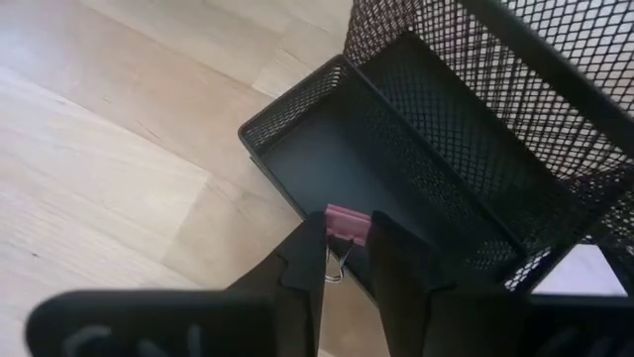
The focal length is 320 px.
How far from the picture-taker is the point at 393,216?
153 mm

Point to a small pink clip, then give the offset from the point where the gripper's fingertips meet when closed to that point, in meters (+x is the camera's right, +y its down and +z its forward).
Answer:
(346, 223), offset (-0.001, -0.004, -0.006)

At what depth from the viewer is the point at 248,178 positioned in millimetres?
157

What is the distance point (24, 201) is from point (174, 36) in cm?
10.8

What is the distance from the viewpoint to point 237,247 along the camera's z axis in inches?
5.90

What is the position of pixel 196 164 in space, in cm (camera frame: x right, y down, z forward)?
(-5.8, -0.6, 15.7)

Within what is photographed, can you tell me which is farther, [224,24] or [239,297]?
[224,24]

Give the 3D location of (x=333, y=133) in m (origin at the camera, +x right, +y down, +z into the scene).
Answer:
(0.009, -0.022, 0.161)

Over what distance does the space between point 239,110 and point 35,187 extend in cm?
10.3

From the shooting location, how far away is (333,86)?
162mm

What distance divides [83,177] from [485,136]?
0.629 ft

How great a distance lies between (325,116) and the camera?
0.162 metres

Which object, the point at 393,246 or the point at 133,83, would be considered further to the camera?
the point at 133,83

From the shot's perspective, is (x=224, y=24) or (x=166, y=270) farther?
(x=224, y=24)

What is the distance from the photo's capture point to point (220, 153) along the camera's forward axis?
0.519ft

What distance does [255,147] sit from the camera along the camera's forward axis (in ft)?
0.505

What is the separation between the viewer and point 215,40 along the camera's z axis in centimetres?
17.0

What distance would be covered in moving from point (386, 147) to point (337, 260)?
0.059 m
